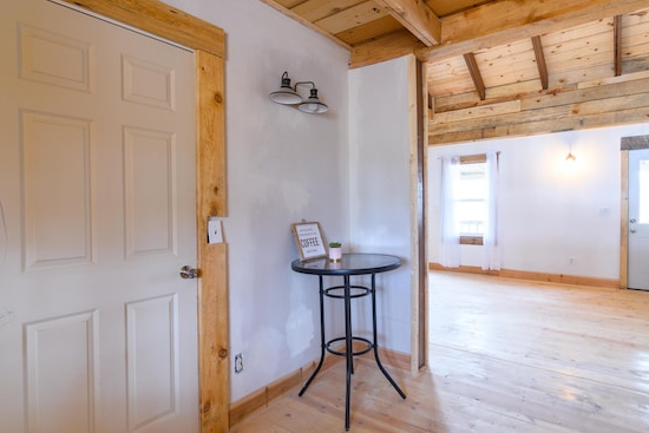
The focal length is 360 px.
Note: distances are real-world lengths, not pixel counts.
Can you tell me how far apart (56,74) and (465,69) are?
212 inches

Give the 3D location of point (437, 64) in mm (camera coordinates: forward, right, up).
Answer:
(5347, 1709, 2297)

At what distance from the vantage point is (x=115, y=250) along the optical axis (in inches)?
61.5

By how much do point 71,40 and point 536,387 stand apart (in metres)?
3.15

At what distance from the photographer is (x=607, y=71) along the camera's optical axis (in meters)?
4.78

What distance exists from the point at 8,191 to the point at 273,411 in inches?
67.9

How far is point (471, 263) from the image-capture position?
20.6ft

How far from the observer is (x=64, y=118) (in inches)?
55.7

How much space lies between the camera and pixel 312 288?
102 inches

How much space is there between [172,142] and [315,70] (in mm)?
1274

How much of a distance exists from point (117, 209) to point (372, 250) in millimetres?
1775

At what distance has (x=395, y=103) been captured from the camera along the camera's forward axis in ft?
8.68

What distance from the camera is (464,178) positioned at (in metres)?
6.32

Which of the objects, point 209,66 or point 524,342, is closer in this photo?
point 209,66

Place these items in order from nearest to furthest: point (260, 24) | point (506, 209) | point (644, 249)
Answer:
point (260, 24) < point (644, 249) < point (506, 209)

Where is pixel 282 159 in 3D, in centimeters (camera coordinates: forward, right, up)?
(233, -27, 37)

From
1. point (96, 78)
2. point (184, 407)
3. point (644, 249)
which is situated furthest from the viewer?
point (644, 249)

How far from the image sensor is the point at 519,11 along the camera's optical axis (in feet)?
7.08

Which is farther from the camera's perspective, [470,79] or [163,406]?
[470,79]

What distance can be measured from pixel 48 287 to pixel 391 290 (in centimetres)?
206

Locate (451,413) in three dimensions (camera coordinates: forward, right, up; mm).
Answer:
(2083, 745, -1153)

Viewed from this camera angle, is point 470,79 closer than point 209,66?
No

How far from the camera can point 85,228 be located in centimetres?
148
